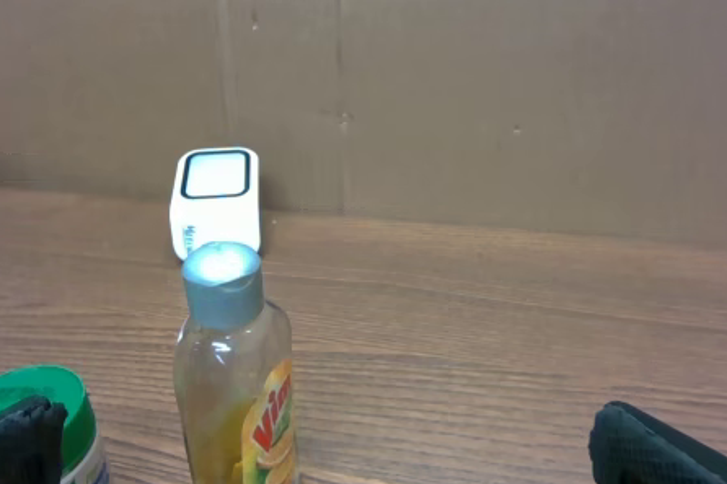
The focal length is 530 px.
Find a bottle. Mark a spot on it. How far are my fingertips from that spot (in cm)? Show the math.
Where the fingertips would meet: at (338, 426), depth ≈ 9.5 cm
Bottle: at (233, 354), depth ≈ 21.1 cm
Forward = object depth − fingertip depth = 21.1 − 9.5 = 11.6 cm
Right of the fingertips ≈ -4.2 cm
Down from the fingertips ≈ 1.4 cm
Total distance = √(forward² + right² + down²) = √(11.6² + (-4.2)² + 1.4²) = 12.4 cm
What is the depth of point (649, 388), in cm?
36.9
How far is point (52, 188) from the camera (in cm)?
78.4
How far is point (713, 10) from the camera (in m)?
0.475
